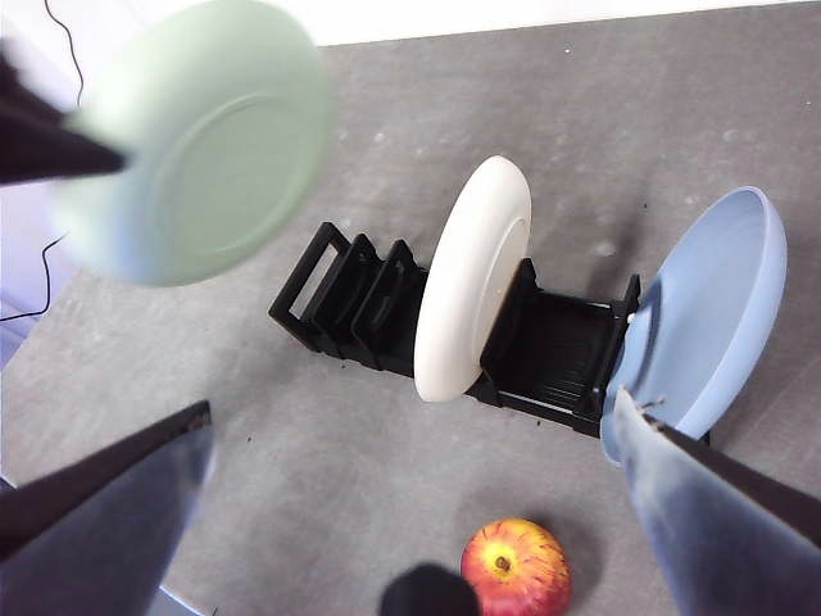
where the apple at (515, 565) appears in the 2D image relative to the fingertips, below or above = below
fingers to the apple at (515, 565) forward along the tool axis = 17.9 centimeters
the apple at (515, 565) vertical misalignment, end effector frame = down 22.4 centimeters
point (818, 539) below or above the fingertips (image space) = below
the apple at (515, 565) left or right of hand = right
